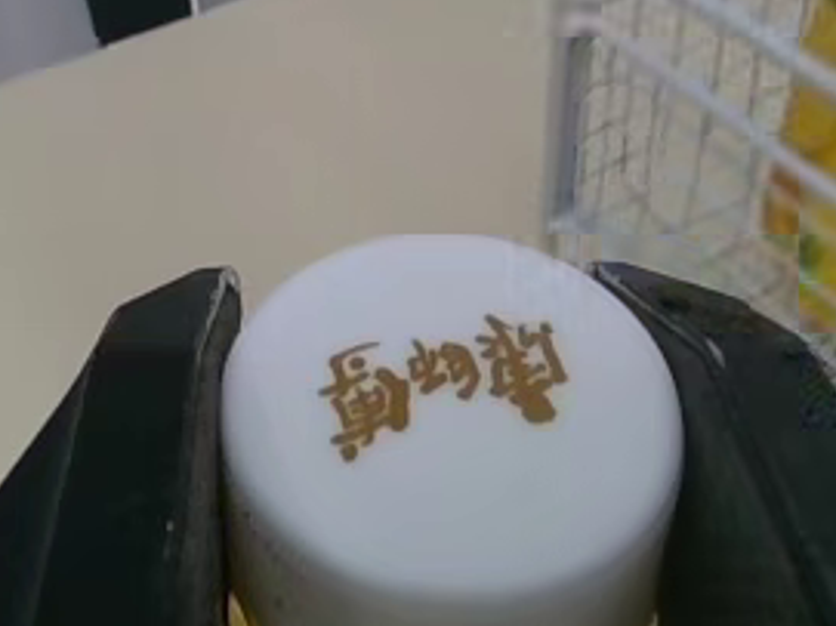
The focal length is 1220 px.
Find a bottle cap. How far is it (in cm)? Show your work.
Pixel: (451, 417)
Opposite edges: (226, 490), (674, 490)
Apparent size = 674 − 226 = 448 px
Physical size ≈ 2.8 cm
Distance = focal length × physical size / apparent size = 1220 × 2.8 / 448 = 7.6 cm
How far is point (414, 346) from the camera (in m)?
0.082
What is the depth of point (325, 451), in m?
0.076
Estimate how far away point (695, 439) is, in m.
0.077
